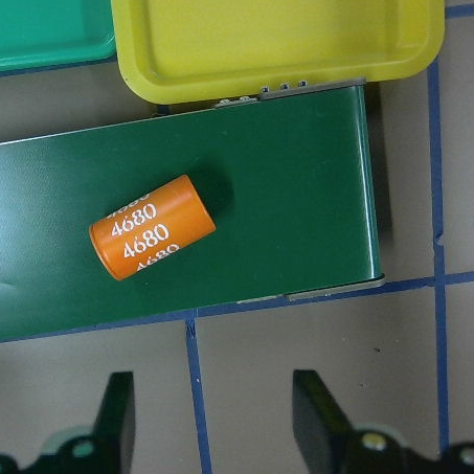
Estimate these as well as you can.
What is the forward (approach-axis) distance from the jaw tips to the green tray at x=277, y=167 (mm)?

Moving straight along its axis, the tool tip reaches the level of the green tray at x=277, y=167 after 219 millimeters.

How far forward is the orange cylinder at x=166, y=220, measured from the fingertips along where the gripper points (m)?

Depth-wise, along the approach, the orange cylinder at x=166, y=220 lies in front of the fingers by 0.184 meters.

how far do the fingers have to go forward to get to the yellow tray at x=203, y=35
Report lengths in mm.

Projected onto the approach axis, the distance from the fingertips to the yellow tray at x=203, y=35 comes to 280 millimeters.

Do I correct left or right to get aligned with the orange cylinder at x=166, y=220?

Measured against the claw, the orange cylinder at x=166, y=220 lies left.

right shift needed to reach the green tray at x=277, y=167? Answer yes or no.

Yes

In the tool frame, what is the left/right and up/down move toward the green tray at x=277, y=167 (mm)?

Aligning the claw with the green tray at x=277, y=167 in the gripper's own frame takes 64 millimeters to the right and 76 millimeters up.

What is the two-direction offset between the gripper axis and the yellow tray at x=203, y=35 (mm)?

Aligning the claw with the yellow tray at x=203, y=35 in the gripper frame takes 10 millimeters to the right and 189 millimeters up.

